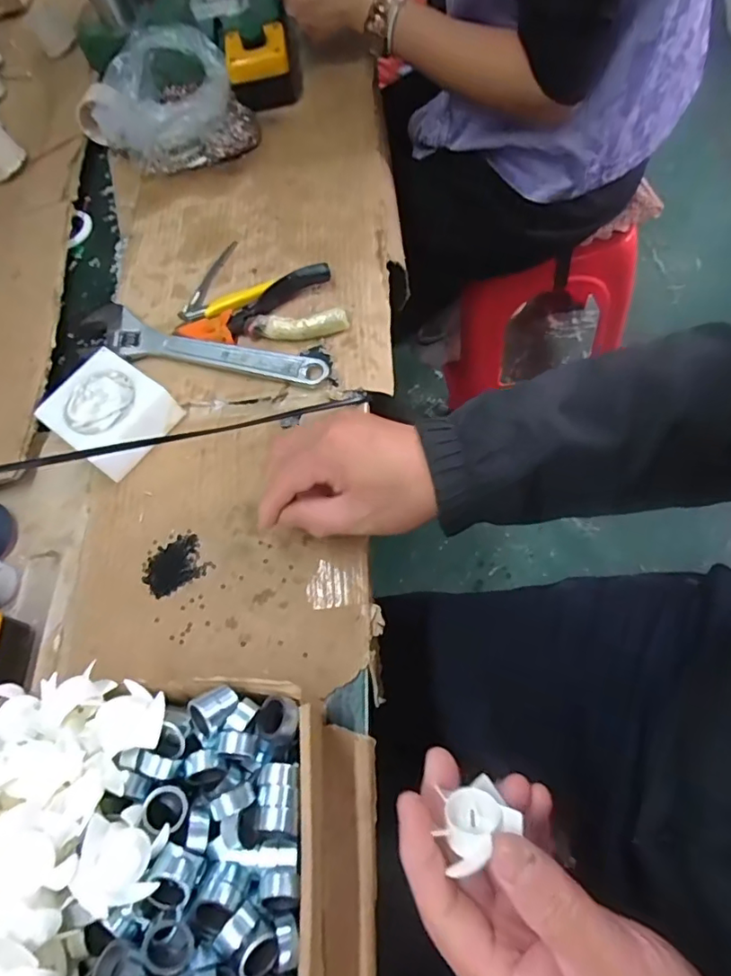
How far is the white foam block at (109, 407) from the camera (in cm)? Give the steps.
Opposite edges: (72, 449), (146, 375)
Actual span ~ 8.7 cm
Span in the image = sqrt((146 - 72)**2 + (449 - 375)**2) = 105 px
Focal length ~ 550 px
Distance from the camera = focal length * actual span / span in the image = 550 * 8.7 / 105 = 45.6 cm
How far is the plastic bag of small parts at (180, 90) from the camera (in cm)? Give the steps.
Opposite edges: (79, 117), (255, 117)
Actual span ~ 19.9 cm
Span in the image = 255 - 79 = 176 px
Distance from the camera = focal length * actual span / span in the image = 550 * 19.9 / 176 = 62.2 cm
